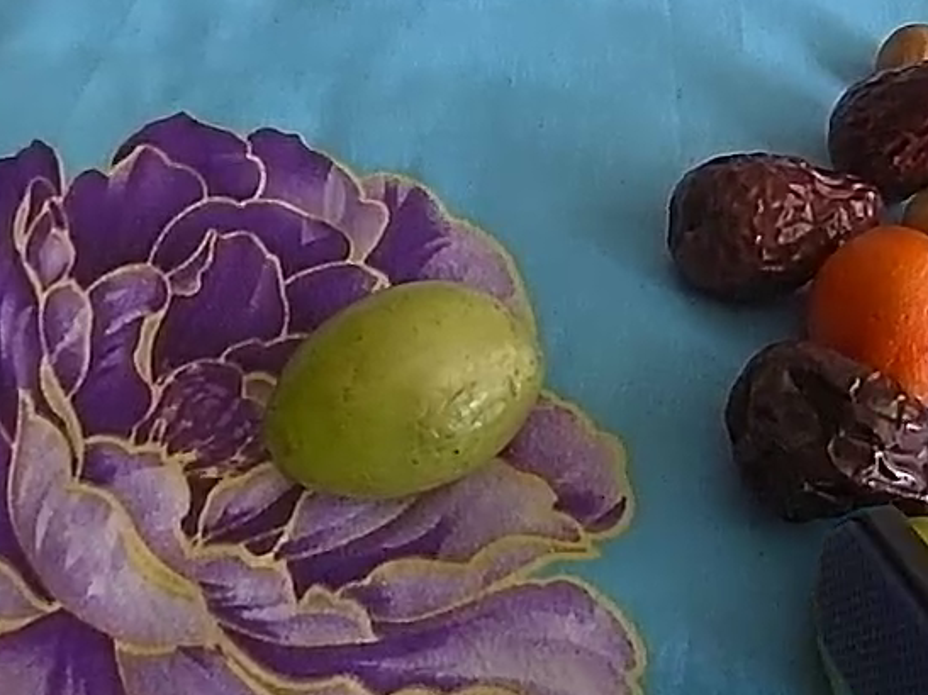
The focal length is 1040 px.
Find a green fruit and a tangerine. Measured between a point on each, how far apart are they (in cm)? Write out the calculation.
Green fruit: pixel (419, 380), depth ≈ 18.0 cm
Tangerine: pixel (889, 304), depth ≈ 18.9 cm
Gap in the image plane ≈ 9.5 cm
Depth gap = 18.9 - 18.0 = 0.9 cm
Distance = √(gap in the image plane² + depth gap²) = √(9.5² + 0.9²) = 9.5 cm
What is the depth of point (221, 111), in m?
0.265
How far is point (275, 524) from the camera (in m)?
0.190
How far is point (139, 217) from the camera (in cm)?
23.9
